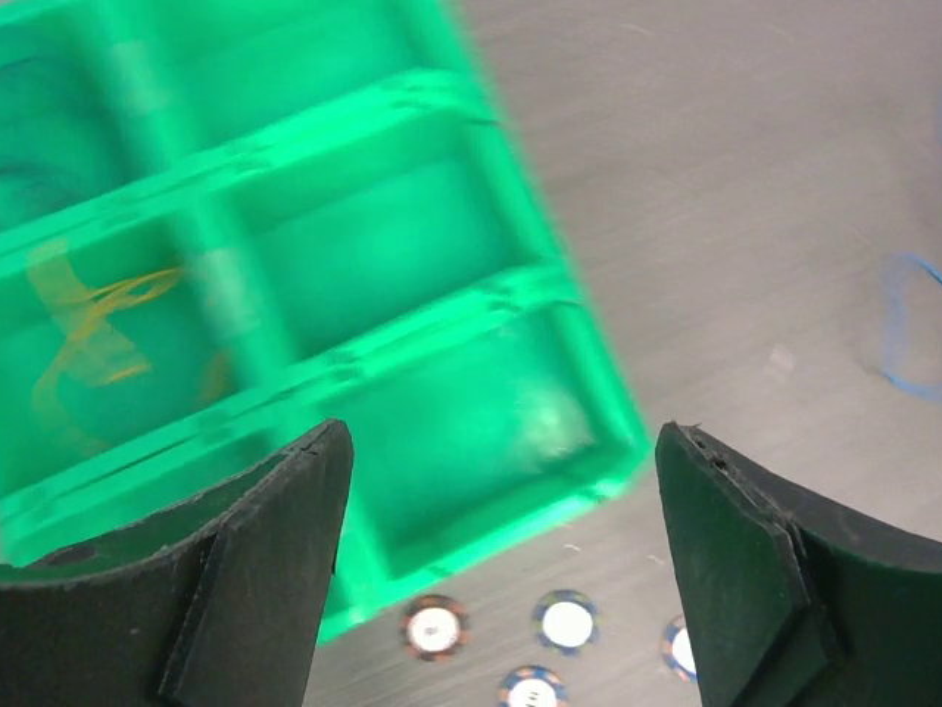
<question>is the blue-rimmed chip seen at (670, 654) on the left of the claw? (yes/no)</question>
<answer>No</answer>
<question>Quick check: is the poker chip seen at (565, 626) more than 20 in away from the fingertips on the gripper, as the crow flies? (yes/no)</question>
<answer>No</answer>
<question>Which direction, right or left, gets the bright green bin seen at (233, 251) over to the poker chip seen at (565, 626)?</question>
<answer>right</answer>
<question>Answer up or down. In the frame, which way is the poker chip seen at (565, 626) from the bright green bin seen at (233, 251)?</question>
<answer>down</answer>
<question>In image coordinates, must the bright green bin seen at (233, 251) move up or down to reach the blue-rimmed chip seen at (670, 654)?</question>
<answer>down</answer>
